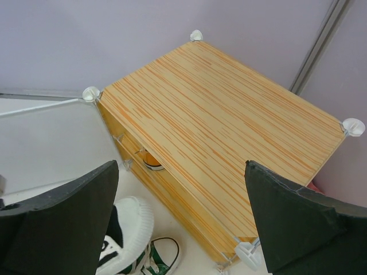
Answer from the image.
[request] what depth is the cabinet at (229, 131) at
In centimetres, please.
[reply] 39.7 cm.
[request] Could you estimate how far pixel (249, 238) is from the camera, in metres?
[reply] 0.295 m.
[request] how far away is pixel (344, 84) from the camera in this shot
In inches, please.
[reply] 21.6 in.
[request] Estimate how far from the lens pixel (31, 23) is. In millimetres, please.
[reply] 672 mm.
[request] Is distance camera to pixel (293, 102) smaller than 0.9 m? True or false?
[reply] True.
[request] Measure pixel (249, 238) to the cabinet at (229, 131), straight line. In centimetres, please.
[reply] 17.6 cm.
